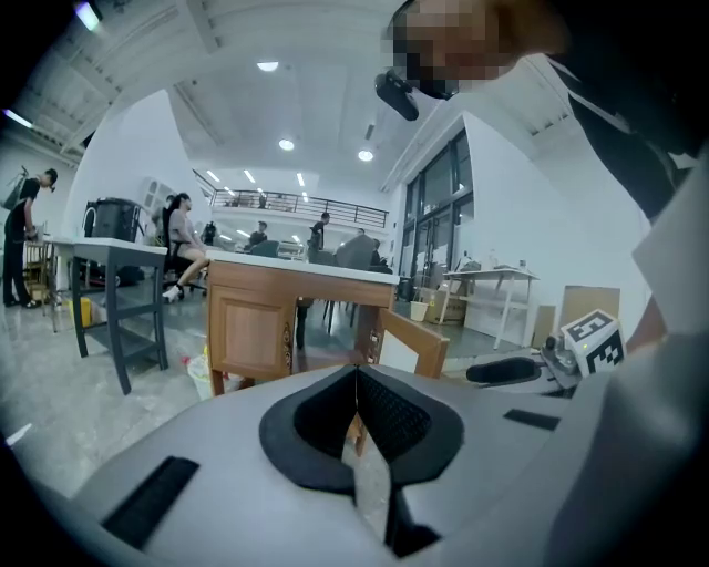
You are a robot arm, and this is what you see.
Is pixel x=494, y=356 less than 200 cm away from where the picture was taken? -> Yes.
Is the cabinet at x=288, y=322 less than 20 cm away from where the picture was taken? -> No.
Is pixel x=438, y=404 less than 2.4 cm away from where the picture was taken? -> No.
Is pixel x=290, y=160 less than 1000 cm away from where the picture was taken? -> Yes.
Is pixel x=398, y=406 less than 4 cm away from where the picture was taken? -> No.
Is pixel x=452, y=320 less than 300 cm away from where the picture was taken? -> Yes.
